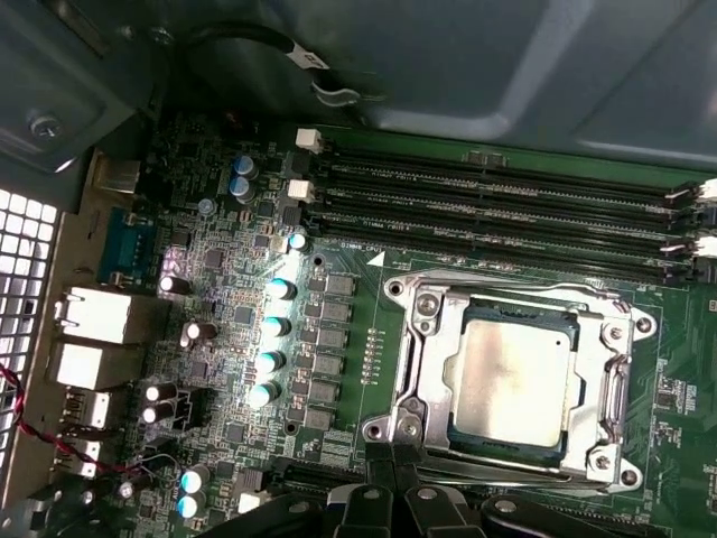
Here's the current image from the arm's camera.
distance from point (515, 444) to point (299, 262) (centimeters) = 10.6
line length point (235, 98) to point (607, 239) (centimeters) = 15.3
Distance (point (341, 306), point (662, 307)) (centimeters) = 12.2
